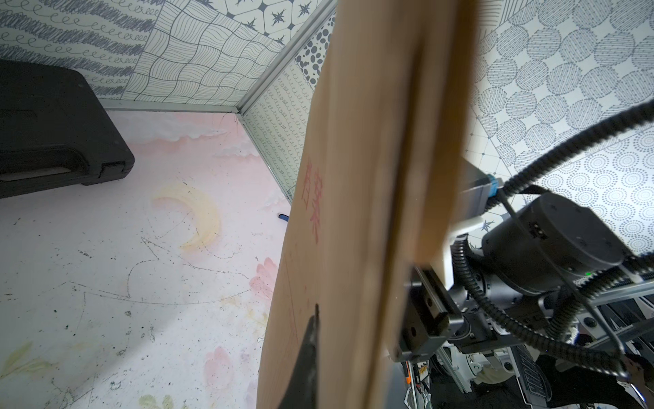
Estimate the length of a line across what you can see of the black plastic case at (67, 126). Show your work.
Real size ≈ 20.0 cm
Opposite edges: (67, 69), (67, 185)
Size in the image = 185 - 69 = 116 px
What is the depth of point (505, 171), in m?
0.610
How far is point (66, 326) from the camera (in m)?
0.314
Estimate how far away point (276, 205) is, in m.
0.758
